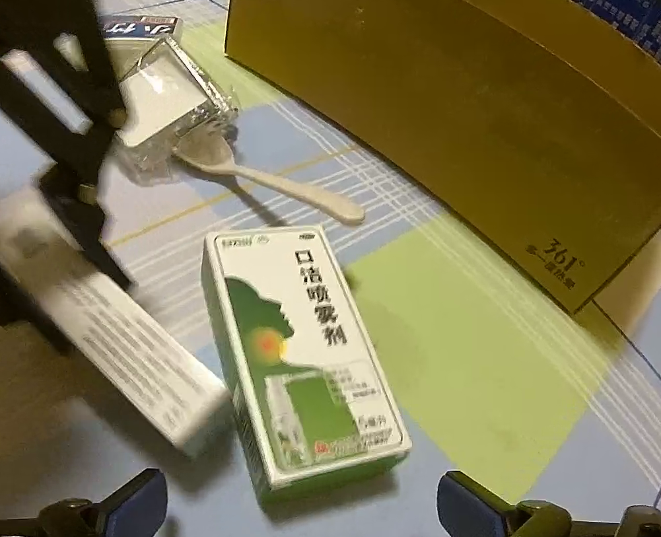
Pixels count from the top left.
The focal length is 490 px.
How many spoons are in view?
There is one spoon.
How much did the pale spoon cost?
Can't tell from a photo.
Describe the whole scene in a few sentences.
A checked cloth in blue, green and white covers a surface holding several items, including a white and green box with Chinese writing, a pale spoon and a clear plastic-wrapped package. A large brownish-yellow box stands at the upper right. Dark gripper parts show at the edges, next to a blurry white box on the left.
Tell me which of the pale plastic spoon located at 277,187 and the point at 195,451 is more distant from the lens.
the pale plastic spoon located at 277,187
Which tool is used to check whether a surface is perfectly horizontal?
A spirit level is used to check that.
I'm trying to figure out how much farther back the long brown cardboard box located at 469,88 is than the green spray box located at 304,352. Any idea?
76mm
